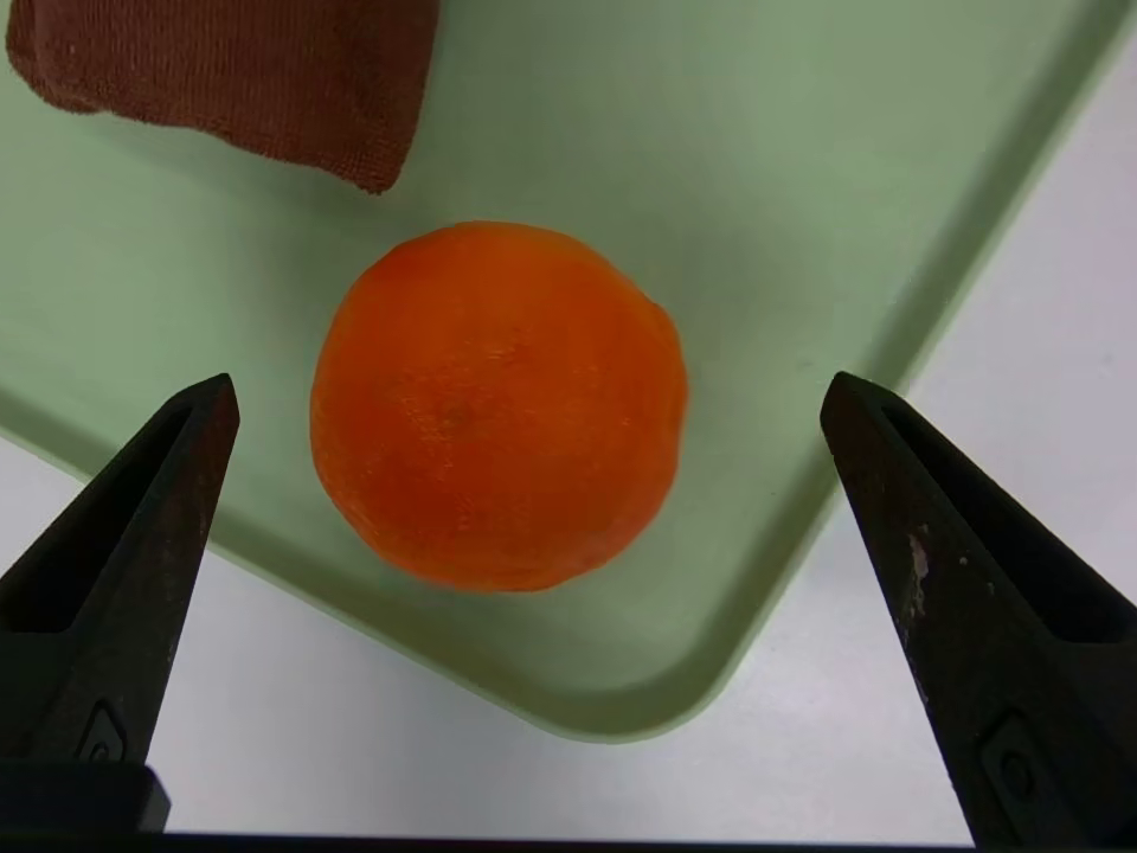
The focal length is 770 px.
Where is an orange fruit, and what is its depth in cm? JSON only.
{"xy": [499, 405], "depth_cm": 12.5}
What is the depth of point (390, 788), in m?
0.219
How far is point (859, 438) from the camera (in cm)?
10.8
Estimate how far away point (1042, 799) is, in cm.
6.9
